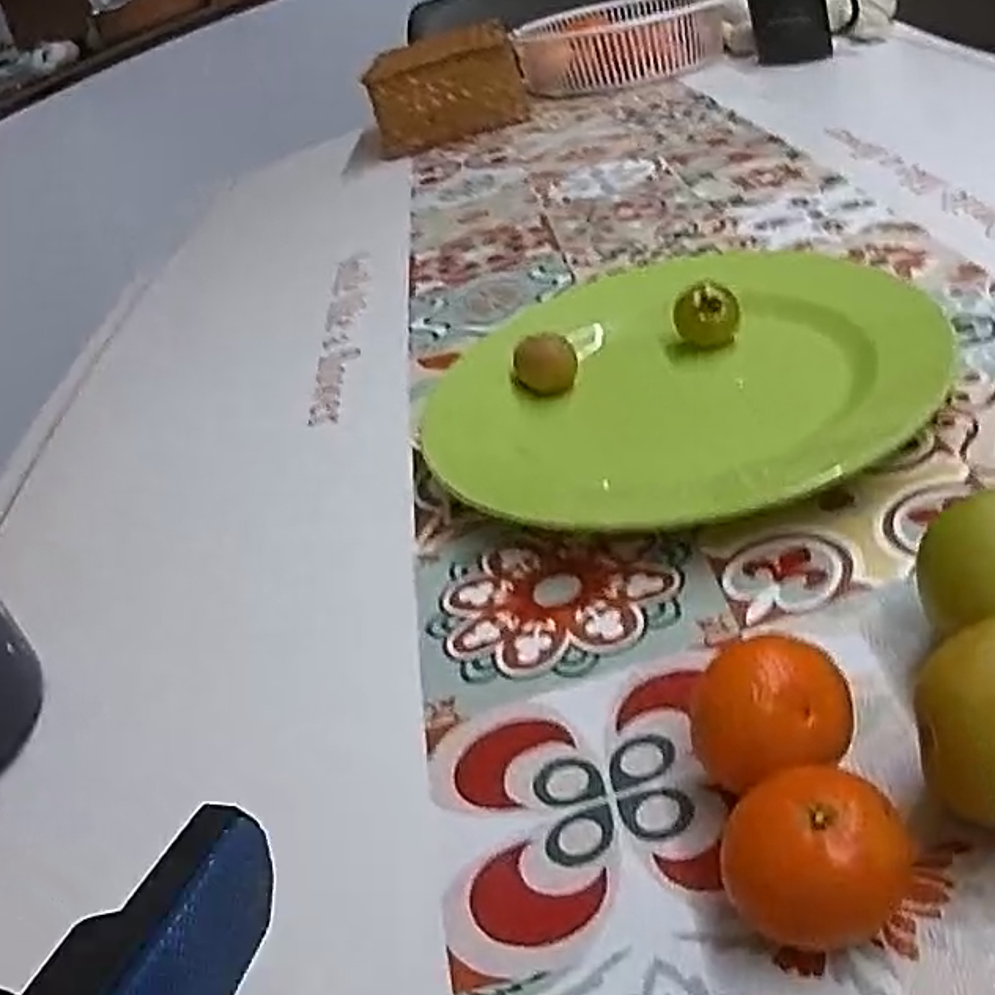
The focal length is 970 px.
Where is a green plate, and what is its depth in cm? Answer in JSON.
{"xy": [838, 362], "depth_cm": 38.9}
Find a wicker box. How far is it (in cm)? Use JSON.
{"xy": [444, 85], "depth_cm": 88.9}
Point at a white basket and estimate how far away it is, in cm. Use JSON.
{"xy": [619, 43], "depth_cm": 92.5}
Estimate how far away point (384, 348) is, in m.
0.52
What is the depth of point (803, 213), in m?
0.55
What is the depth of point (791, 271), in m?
0.44
